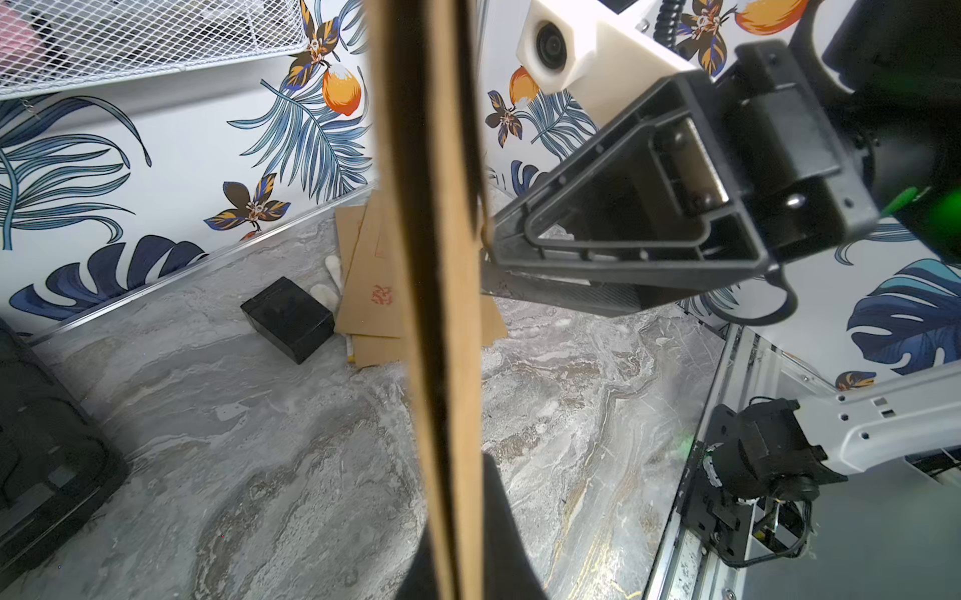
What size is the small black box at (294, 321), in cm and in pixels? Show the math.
Actual size ~ 10.8 cm
Edges: (259, 292), (321, 343)
Apparent size = sqrt((321 - 259)**2 + (343 - 292)**2) = 80 px
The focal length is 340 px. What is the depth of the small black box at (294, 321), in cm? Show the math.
Depth = focal length * actual size / apparent size = 340 * 10.8 / 80 = 45.9 cm
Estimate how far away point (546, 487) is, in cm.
42.2
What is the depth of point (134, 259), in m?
0.480
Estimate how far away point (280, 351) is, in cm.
46.9
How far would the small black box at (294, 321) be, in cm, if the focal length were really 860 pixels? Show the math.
Depth = focal length * actual size / apparent size = 860 * 10.8 / 80 = 116.1 cm
